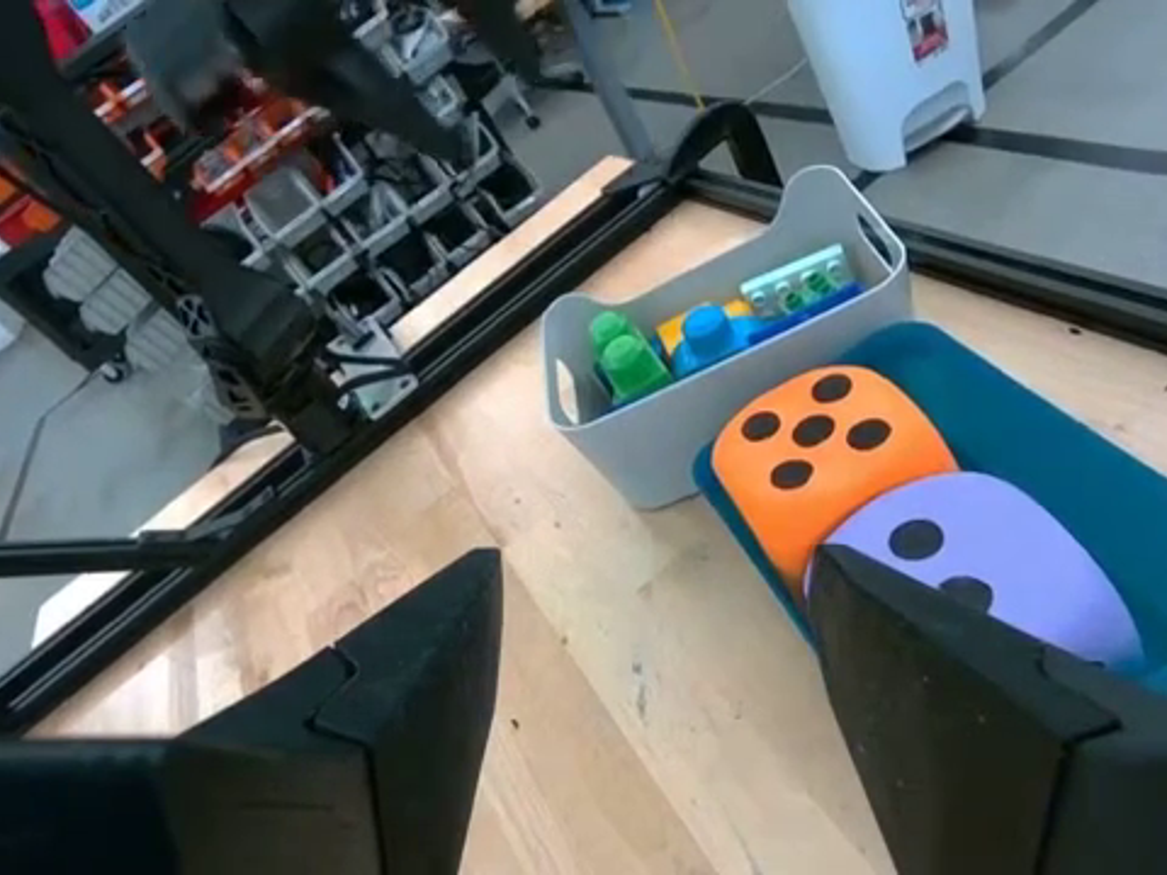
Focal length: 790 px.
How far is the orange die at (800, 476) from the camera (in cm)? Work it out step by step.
Real span ≈ 7.9 cm
Endpoints: (744, 521), (903, 397)
Span in pixels = √((903 − 744)² + (521 − 397)²) = 202 px
Depth = focal length × real span / span in pixels = 790 × 7.9 / 202 = 30.9 cm
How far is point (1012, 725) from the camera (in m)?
0.06
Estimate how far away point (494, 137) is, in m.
2.22
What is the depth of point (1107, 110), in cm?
181.2
